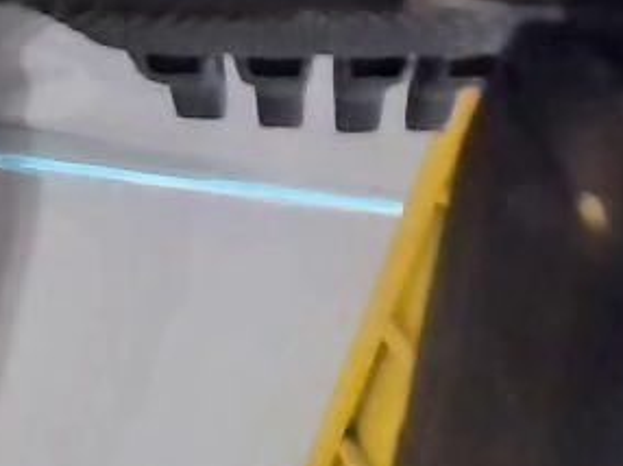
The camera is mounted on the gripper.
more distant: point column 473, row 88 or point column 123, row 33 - Point column 473, row 88.
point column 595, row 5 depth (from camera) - 47 millimetres.
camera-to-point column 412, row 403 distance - 68 millimetres.
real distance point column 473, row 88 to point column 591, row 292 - 45 millimetres.
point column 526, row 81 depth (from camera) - 49 millimetres.
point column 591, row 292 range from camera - 47 millimetres.
